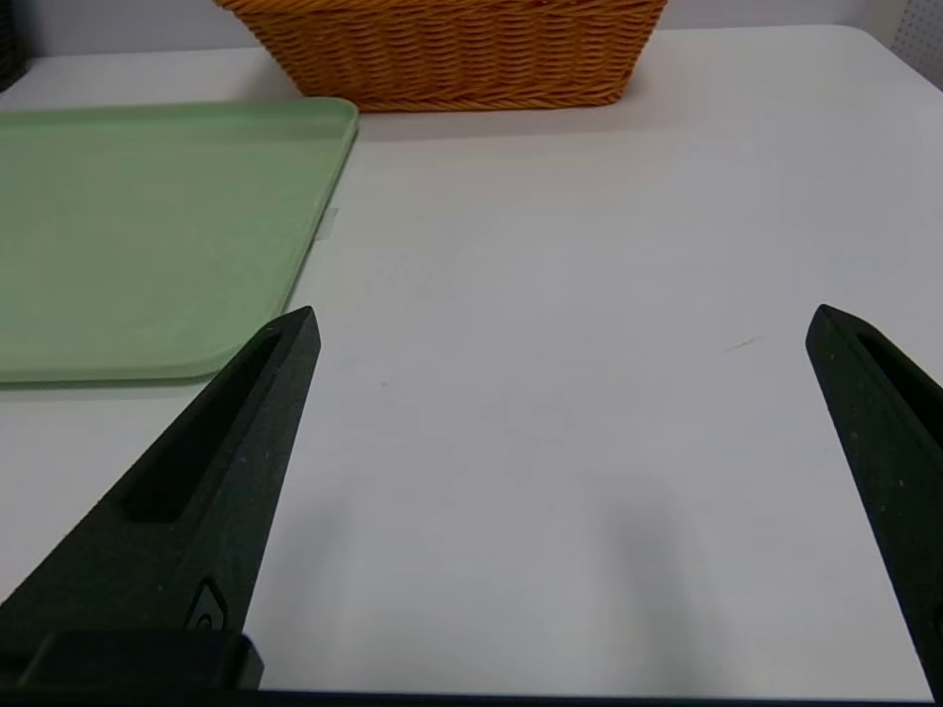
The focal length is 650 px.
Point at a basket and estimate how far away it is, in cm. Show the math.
Position in the image: (396, 51)
Endpoints: (269, 52), (640, 52)
Size in the image = 640 - 269 = 371 px
Physical size ≈ 23.9 cm
Depth = focal length * physical size / size in the image = 650 * 23.9 / 371 = 41.9 cm
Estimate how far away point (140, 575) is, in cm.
7.0
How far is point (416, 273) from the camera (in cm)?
30.6
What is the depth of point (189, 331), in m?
0.278
